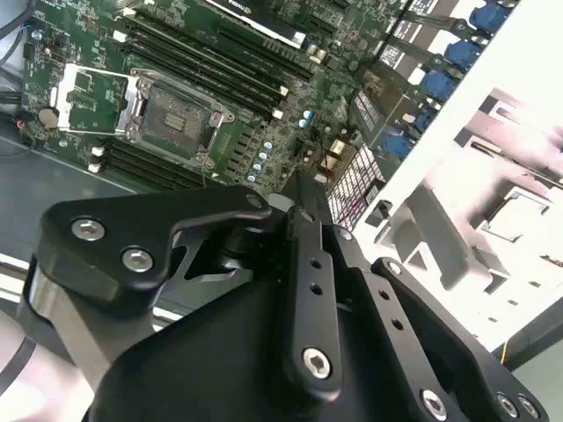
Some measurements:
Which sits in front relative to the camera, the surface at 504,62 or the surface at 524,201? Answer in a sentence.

Of the two, the surface at 504,62 and the surface at 524,201, the one nearest the camera is the surface at 504,62.

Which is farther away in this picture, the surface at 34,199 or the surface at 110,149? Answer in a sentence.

When the surface at 34,199 and the surface at 110,149 are compared by camera distance, the farther is the surface at 110,149.

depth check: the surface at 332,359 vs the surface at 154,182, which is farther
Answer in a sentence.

Between the surface at 332,359 and the surface at 154,182, the object deeper in the scene is the surface at 154,182.

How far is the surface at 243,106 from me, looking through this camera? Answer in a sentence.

The surface at 243,106 appears at a camera distance of 0.332 m.

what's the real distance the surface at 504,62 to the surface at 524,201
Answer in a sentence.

A string stretched from the surface at 504,62 to the surface at 524,201 would measure 0.270 m.

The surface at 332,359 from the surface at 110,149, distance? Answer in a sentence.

Going straight from the surface at 332,359 to the surface at 110,149 covers 0.353 m.

